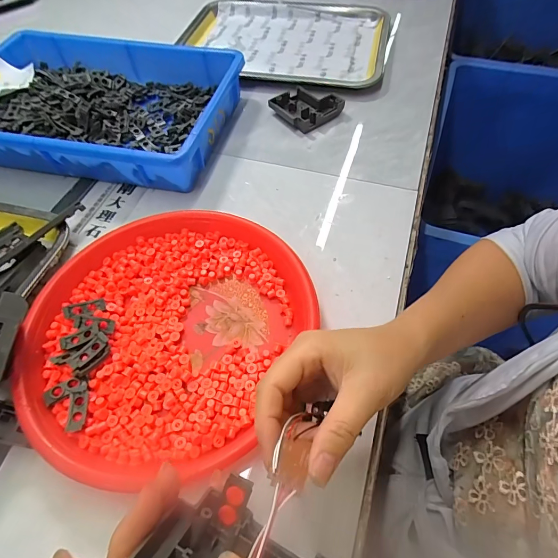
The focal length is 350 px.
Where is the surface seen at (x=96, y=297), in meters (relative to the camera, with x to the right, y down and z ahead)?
(-0.176, 0.019, 0.352)

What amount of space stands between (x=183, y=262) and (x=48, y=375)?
0.495ft

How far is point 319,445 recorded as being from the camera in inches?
7.09

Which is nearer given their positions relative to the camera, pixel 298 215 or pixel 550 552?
pixel 550 552

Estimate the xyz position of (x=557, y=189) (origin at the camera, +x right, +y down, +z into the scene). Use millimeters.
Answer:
(718, -230, 876)

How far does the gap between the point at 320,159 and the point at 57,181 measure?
0.345 m

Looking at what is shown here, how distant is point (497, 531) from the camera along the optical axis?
0.247 metres

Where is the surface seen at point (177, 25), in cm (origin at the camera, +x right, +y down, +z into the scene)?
(-23.4, -59.0, 84.3)

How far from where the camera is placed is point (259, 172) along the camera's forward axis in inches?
18.05

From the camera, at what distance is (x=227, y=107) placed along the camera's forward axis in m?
0.505

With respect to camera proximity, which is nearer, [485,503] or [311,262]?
[485,503]

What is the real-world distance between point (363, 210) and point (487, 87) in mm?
580

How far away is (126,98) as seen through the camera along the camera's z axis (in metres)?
0.546

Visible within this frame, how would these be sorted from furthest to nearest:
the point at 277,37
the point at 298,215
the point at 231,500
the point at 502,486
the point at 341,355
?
1. the point at 277,37
2. the point at 298,215
3. the point at 502,486
4. the point at 341,355
5. the point at 231,500

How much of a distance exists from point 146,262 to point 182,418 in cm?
16.7

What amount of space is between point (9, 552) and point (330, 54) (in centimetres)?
73.9

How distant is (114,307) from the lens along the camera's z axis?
1.148ft

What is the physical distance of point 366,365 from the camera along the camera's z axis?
0.205 m

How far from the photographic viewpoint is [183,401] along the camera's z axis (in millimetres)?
296

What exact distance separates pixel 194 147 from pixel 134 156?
2.66 inches

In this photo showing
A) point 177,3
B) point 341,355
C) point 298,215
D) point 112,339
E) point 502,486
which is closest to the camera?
point 341,355

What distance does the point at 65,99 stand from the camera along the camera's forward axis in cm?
49.8
